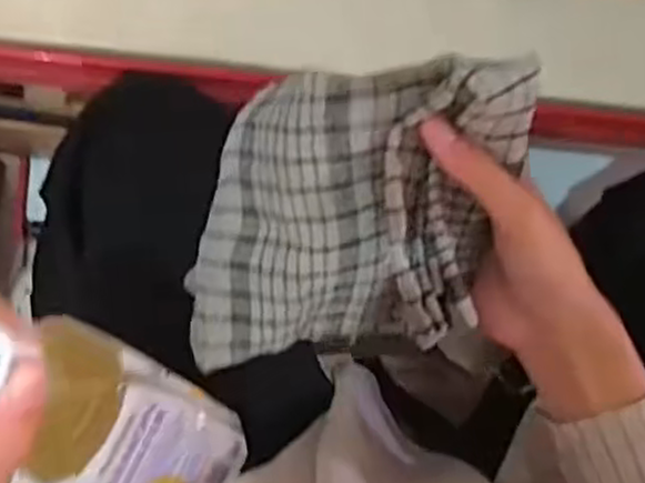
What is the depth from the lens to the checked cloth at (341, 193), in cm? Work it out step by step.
Edges: (218, 173), (522, 173)
True size parallel to the image plane ~ 13.1 cm
Apparent size = 522 - 218 = 304 px
Focal length ~ 810 px
Distance = focal length * true size / apparent size = 810 * 13.1 / 304 = 34.9 cm
